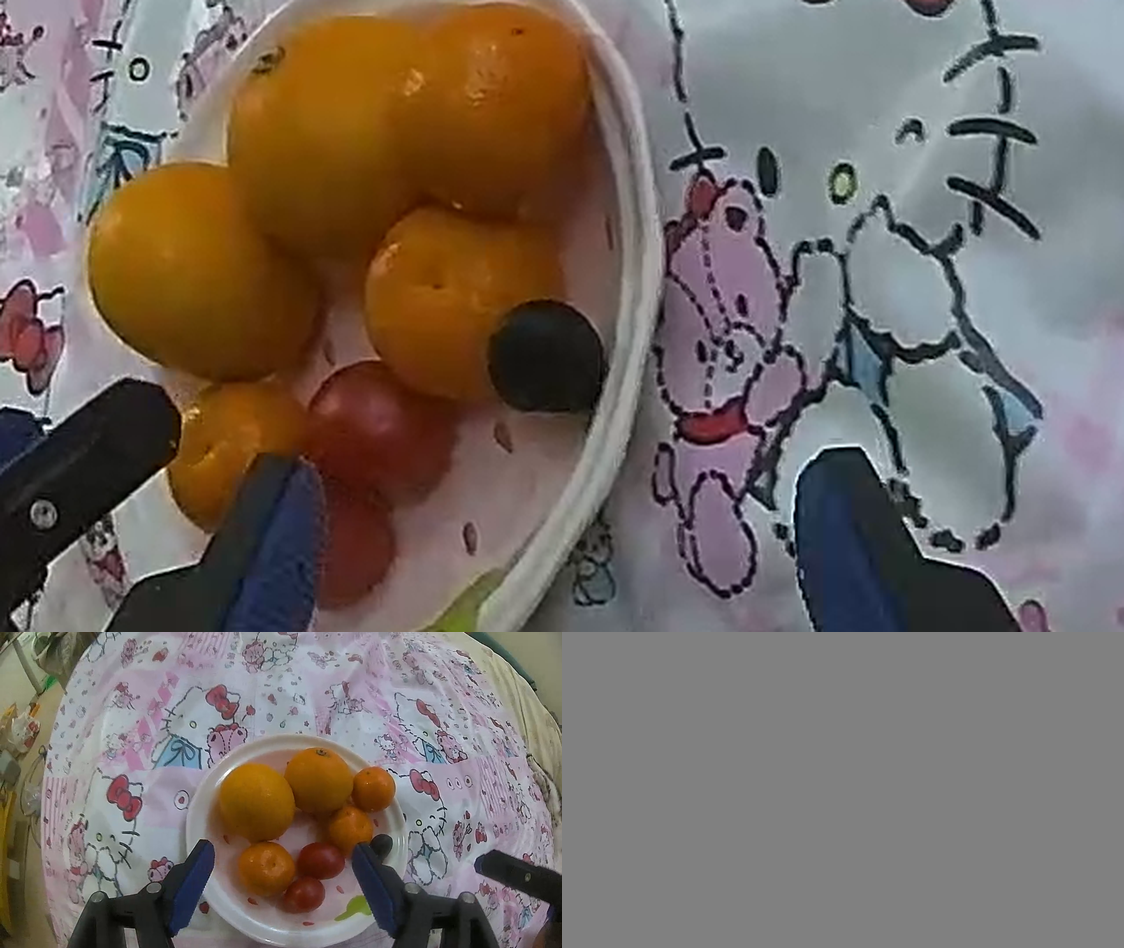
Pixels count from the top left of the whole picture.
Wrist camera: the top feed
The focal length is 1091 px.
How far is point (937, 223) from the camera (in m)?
0.176
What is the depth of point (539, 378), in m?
0.212
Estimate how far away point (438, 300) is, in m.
0.228
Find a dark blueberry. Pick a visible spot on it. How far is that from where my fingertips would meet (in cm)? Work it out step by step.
Where the fingertips would meet: pixel (565, 504), depth ≈ 12.9 cm
Dark blueberry: pixel (547, 355), depth ≈ 21.1 cm
Ahead = object depth − fingertip depth = 21.1 − 12.9 = 8.2 cm
Right of the fingertips ≈ -0.3 cm
Down from the fingertips ≈ -0.7 cm
Total distance = √(ahead² + right² + down²) = √(8.2² + (-0.3)² + (-0.7)²) = 8.2 cm
